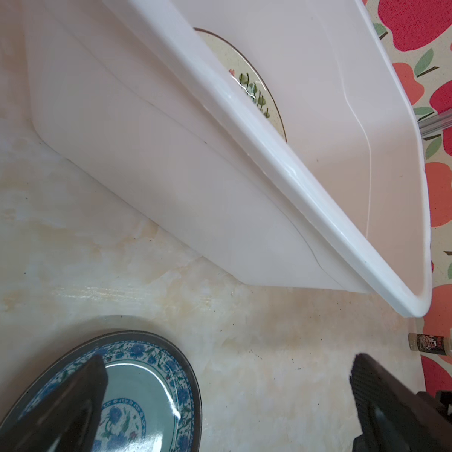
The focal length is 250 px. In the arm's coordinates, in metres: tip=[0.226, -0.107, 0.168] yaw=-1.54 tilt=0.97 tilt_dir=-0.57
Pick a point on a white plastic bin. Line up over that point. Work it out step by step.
White plastic bin: pixel (309, 212)
Spot straight below the gripper: (116, 330)
Gap right in the image ≈ 0.035 m
Gap up in the image ≈ 0.059 m
Image right, in the arm's axes = (cos(yaw), sin(yaw)) = (cos(-1.54), sin(-1.54)) = (0.031, -1.000)
Image up, in the arm's axes = (-sin(yaw), cos(yaw)) = (1.000, 0.031)
Move = gap right × image right + gap up × image up = 0.035 × (0.031, -1.000) + 0.059 × (1.000, 0.031) = (0.060, -0.033) m
Goal = tip + move = (0.226, -0.107) + (0.060, -0.033) = (0.286, -0.140) m
Length of the move = √(0.060² + (-0.033)²) = 0.068 m
Already lined up (within 0.02 m)? 0.068 ≥ 0.02, so no
